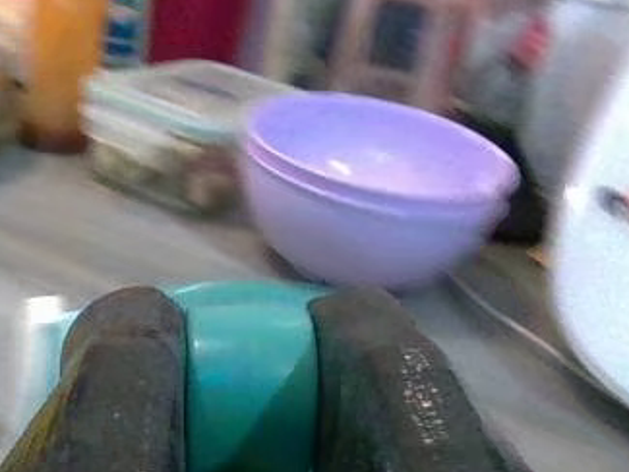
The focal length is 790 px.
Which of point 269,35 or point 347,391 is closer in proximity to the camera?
point 347,391

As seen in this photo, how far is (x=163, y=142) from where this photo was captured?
45.2 cm

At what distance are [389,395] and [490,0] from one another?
0.563m

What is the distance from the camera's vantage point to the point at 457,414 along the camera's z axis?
0.229 ft

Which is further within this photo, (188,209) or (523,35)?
(523,35)

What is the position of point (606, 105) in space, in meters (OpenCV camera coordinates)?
(0.148, -0.066, 0.429)

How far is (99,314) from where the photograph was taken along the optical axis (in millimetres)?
83

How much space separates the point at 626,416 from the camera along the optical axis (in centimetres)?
38.6

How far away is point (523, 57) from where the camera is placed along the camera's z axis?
0.596 metres

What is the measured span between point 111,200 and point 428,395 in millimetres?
430

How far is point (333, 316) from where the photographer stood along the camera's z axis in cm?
8.8

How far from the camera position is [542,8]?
58.4cm

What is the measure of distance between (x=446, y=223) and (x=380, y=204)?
0.121 ft

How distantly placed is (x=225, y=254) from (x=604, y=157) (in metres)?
0.203

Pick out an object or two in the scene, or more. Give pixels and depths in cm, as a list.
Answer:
- teal mug [250,405]: 8.2 cm

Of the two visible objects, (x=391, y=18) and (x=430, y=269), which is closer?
(x=430, y=269)

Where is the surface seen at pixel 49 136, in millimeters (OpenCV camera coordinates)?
(-183, -69, 520)

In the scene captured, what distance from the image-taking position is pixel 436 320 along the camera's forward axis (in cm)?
43.3
